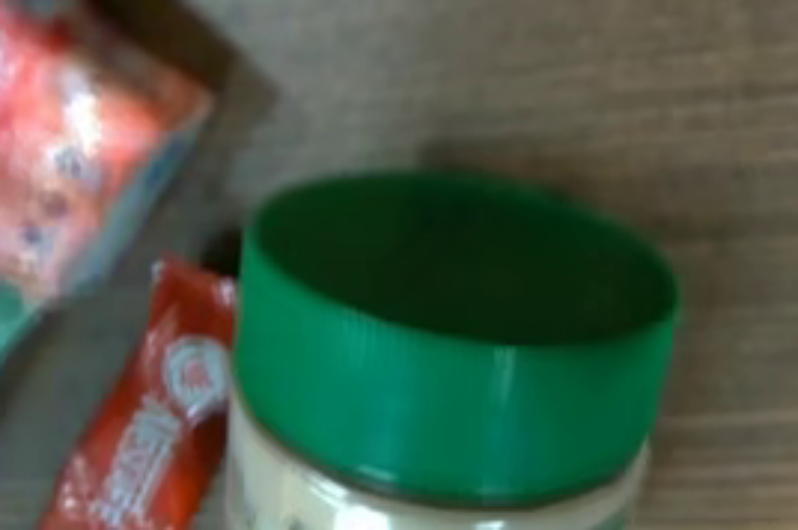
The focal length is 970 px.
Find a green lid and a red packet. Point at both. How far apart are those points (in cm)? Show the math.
Green lid: at (460, 311), depth ≈ 12.5 cm
Red packet: at (147, 454), depth ≈ 20.3 cm
Difference in the image plane ≈ 7.4 cm
Depth difference = 20.3 - 12.5 = 7.8 cm
Distance = √(difference in the image plane² + depth difference²) = √(7.4² + 7.8²) = 10.8 cm
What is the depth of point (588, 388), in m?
0.125
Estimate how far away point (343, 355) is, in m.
0.122
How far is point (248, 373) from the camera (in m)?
0.136
